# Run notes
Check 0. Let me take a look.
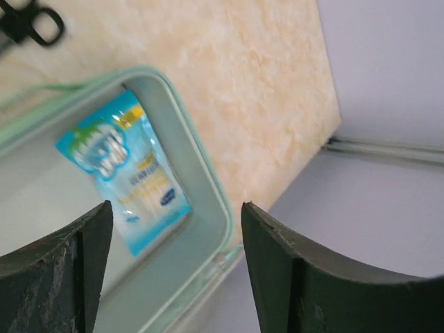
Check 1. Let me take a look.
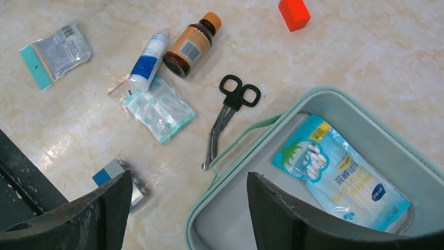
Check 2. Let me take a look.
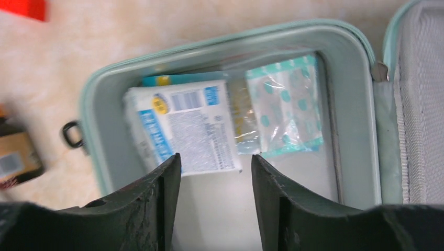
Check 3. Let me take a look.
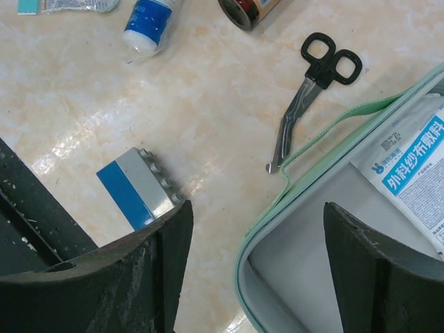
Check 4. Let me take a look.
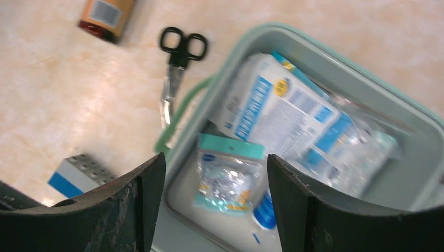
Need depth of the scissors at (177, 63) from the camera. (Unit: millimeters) 287 millimetres
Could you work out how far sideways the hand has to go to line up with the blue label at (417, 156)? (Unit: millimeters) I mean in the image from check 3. Right: 129 millimetres
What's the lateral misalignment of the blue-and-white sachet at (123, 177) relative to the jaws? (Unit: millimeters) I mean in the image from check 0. Left: 60 millimetres
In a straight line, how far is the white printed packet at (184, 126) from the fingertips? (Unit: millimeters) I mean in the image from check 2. 72 millimetres
